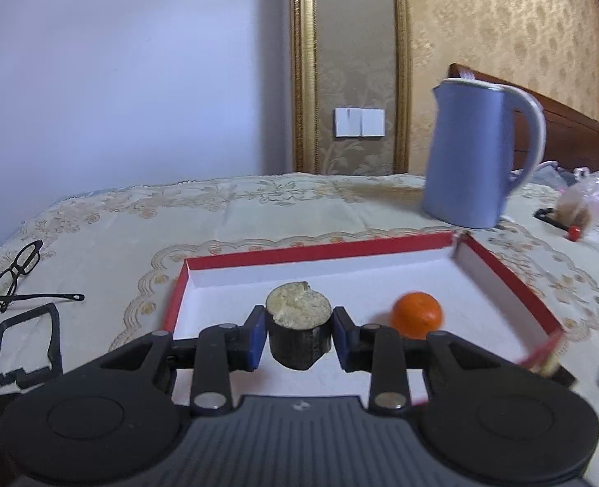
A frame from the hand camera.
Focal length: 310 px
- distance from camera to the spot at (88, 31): 59.5 centimetres
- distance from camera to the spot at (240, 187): 60.4 centimetres
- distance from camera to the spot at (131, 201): 55.0 centimetres
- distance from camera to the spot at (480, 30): 90.0 centimetres
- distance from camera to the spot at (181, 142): 85.7 centimetres
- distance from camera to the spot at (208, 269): 30.1 centimetres
